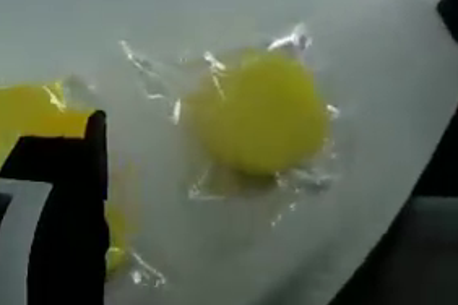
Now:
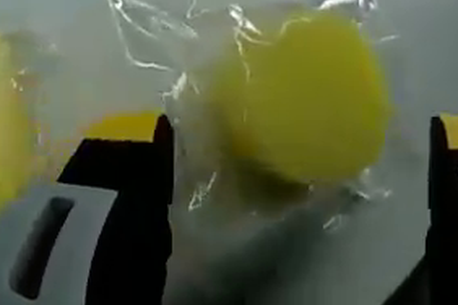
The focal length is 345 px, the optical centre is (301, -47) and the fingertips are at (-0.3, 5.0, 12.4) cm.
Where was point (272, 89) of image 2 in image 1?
[239, 109]
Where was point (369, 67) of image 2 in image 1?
[306, 91]
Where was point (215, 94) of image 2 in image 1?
[201, 115]
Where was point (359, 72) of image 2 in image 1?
[298, 95]
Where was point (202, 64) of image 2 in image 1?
[190, 94]
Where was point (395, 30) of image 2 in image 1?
[326, 61]
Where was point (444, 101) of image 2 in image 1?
[388, 113]
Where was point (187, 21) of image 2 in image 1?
[178, 65]
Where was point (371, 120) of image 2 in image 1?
[310, 128]
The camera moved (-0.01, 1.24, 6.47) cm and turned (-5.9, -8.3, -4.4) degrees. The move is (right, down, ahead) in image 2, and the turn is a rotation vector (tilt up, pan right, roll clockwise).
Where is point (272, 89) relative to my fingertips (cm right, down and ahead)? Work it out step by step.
Match in image 1: (239, 109)
Lens distortion: too large to triangulate
Estimated depth ≈ 11.6 cm
Right of the camera ≈ -1.1 cm
Down from the camera ≈ 4.9 cm
Offset = (right, down, depth) − fingertips = (-1.1, 4.9, 11.6) − (-0.3, 5.0, 12.4) = (-0.8, -0.1, -0.8) cm
Is that point where the fingertips would close? yes
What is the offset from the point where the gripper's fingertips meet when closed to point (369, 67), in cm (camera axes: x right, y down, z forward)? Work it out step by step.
Match in image 1: (306, 91)
Lens distortion: too large to triangulate
Estimated depth ≈ 14.3 cm
Right of the camera ≈ 3.0 cm
Down from the camera ≈ 5.0 cm
Offset = (right, down, depth) − fingertips = (3.0, 5.0, 14.3) − (-0.3, 5.0, 12.4) = (3.3, 0.0, 1.9) cm
Is that point where the fingertips would close? no
